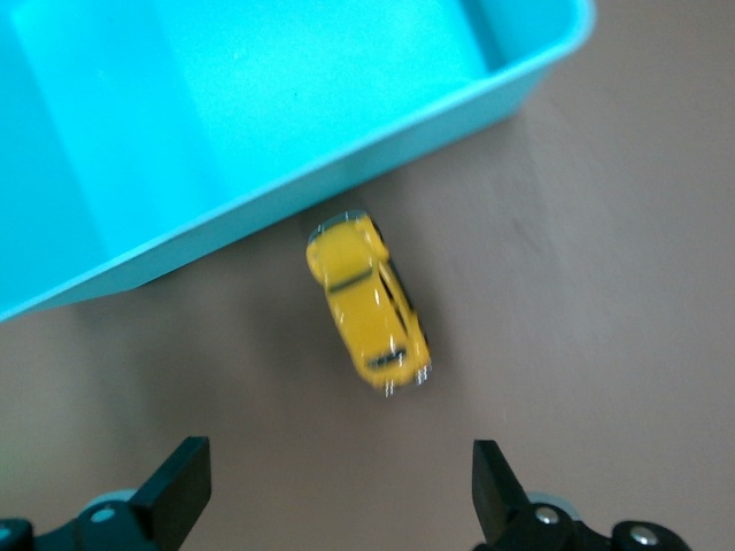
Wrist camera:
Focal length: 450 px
<question>How do the spot at pixel (671,468) and the spot at pixel (242,513) compare, which is closer to the camera?</question>
<answer>spot at pixel (671,468)</answer>
<question>From the camera's point of view, is the bin at (231,115) more than 40 cm away? (Y/N)</question>
<answer>N.</answer>
<question>Distance between the bin at (231,115) and the car at (368,303) please
I need it in centimetres. Round it.</question>
<answer>16</answer>
<question>Estimate the distance from the camera to the spot at pixel (636,456). I need it in centimetres. Round it.</question>
<answer>27</answer>
<question>What's the camera depth reading for the spot at pixel (501,439)? I need it in centimetres. Round it.</question>
<answer>28</answer>
<question>How far does the camera sit from the spot at pixel (687,116)? I need it in centimetres. Round it.</question>
<answer>25</answer>
<question>What's the depth of the car at (368,303) in this frame? I need it in centimetres. Round it.</question>
<answer>26</answer>
<question>From where this photo was taken, how far away is the spot at pixel (356,72)? I need it in centimetres. Round it.</question>
<answer>28</answer>
